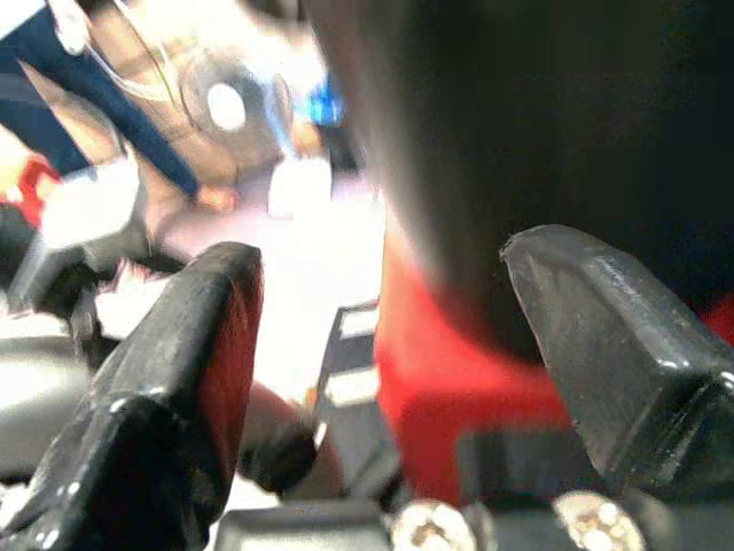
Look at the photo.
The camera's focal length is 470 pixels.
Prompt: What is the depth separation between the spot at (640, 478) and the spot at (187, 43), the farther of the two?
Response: 1279 mm

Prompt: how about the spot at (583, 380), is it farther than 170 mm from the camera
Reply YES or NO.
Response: NO

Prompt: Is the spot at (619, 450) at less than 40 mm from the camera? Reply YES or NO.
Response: NO

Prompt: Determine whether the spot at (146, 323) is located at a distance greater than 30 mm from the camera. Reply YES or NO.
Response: YES

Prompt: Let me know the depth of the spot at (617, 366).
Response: 66 mm

